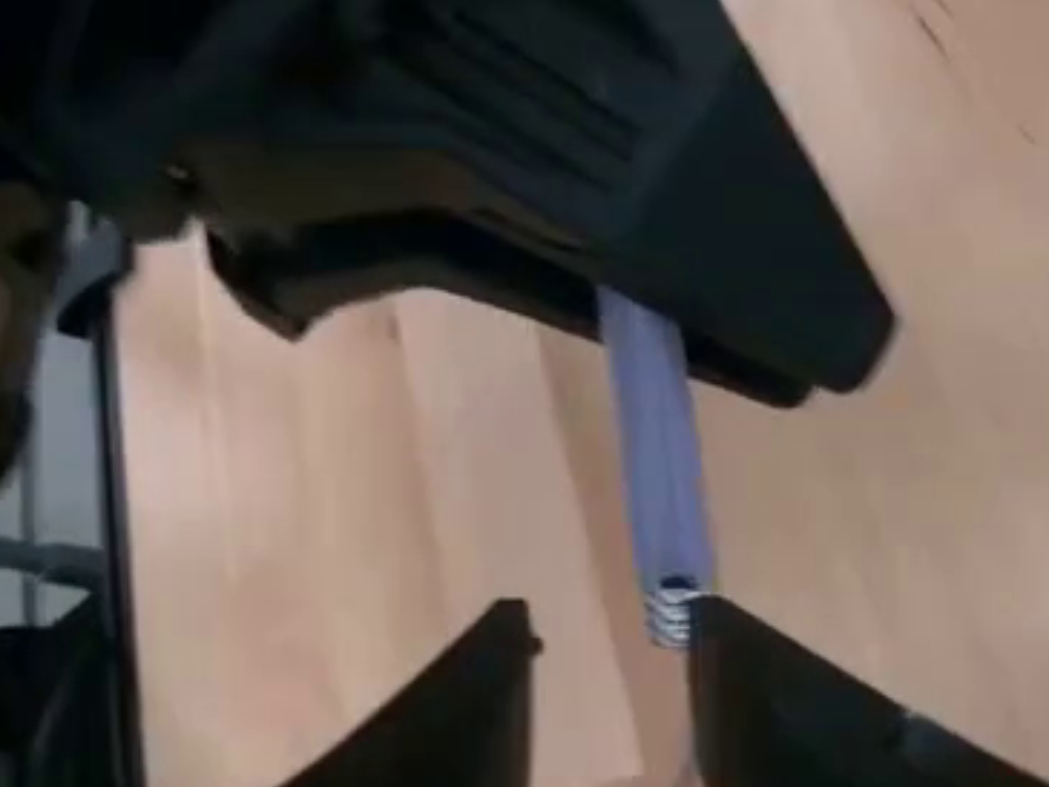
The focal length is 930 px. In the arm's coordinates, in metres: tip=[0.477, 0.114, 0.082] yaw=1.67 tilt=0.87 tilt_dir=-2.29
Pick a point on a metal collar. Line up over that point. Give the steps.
Metal collar: at (676, 616)
Where the gripper would land: (877, 653)
Gap right in the image ≈ 0.006 m (as if seen from straight overhead; perspective puts the point's pixel left of the landing spot)
Gap up in the image ≈ 0.001 m
Image right, in the arm's axes = (cos(yaw), sin(yaw)) = (cos(1.67), sin(1.67)) = (-0.099, 0.995)
Image up, in the arm's axes = (-sin(yaw), cos(yaw)) = (-0.995, -0.099)
Move = gap right × image right + gap up × image up = 0.006 × (-0.099, 0.995) + 0.001 × (-0.995, -0.099) = (-0.002, 0.006) m
Goal = tip + move = (0.477, 0.114) + (-0.002, 0.006) = (0.475, 0.120) m
Distance to move = √((-0.002)² + 0.006²) = 0.006 m
Already lined up (within 0.02 m)? 0.006 < 0.02, so yes
